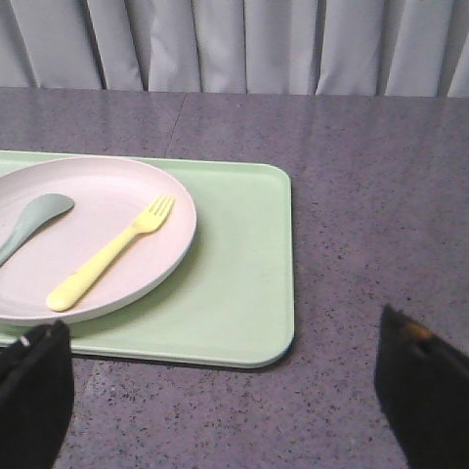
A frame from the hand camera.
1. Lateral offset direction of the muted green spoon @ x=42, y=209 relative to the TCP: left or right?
left
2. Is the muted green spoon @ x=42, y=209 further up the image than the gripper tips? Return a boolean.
true
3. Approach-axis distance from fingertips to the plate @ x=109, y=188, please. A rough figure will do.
about 39 cm
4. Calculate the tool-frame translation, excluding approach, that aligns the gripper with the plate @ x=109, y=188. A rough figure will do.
11 cm left and 7 cm down
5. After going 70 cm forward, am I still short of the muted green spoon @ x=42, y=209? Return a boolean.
false
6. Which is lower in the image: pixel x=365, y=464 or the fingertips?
pixel x=365, y=464
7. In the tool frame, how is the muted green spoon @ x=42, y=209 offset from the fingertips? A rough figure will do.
17 cm left, 8 cm down and 34 cm forward
